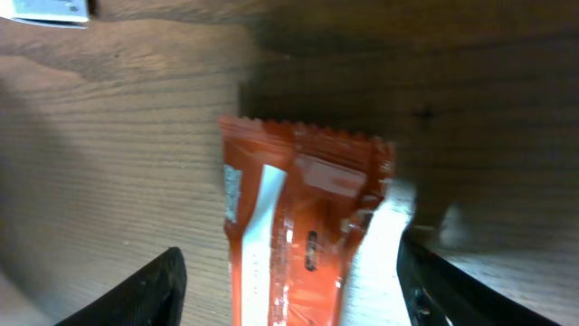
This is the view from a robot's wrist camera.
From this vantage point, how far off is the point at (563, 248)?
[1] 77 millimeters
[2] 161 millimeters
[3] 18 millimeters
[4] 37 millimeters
1
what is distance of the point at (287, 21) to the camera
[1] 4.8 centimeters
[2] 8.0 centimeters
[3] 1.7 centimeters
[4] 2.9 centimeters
2
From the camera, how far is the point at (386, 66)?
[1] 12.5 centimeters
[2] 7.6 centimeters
2
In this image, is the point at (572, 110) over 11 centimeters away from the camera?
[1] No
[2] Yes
1
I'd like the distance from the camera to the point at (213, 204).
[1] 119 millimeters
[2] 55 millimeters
1
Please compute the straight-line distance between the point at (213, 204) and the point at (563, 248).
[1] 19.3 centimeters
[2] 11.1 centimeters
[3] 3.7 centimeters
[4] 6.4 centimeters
2
